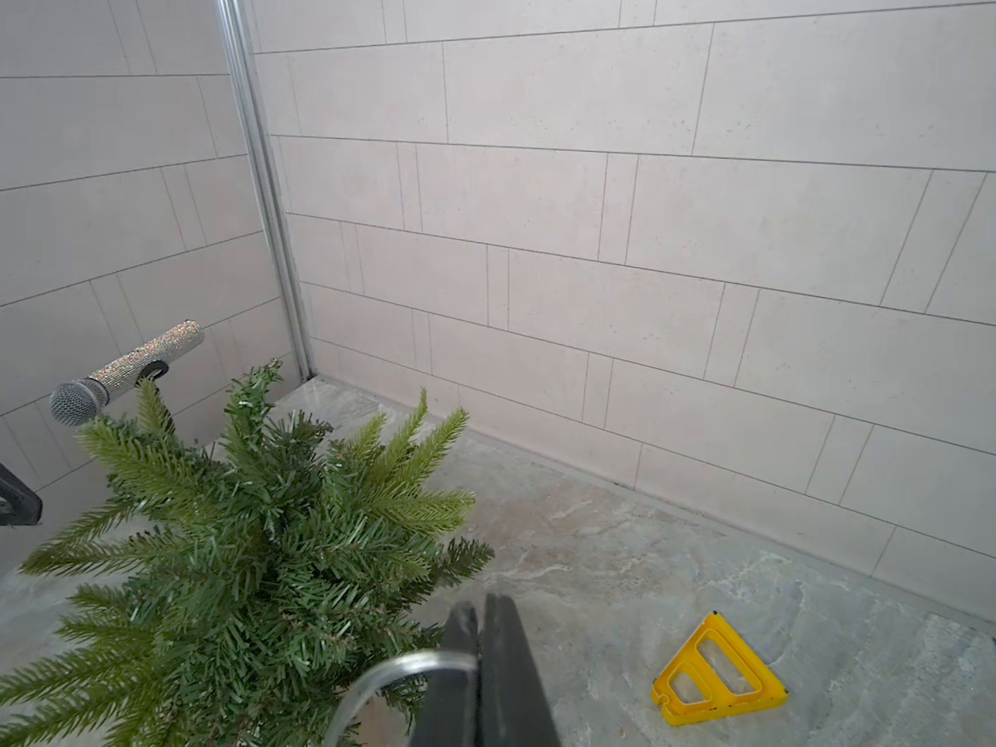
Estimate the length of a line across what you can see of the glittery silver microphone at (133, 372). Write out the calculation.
Actual span ≈ 22.1 cm
Edge pixels: (52, 414), (203, 337)
Apparent span = √((203 - 52)² + (414 - 337)²) = 169 px
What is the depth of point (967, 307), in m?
0.48
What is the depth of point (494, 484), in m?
0.75
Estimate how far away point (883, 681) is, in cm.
49.7
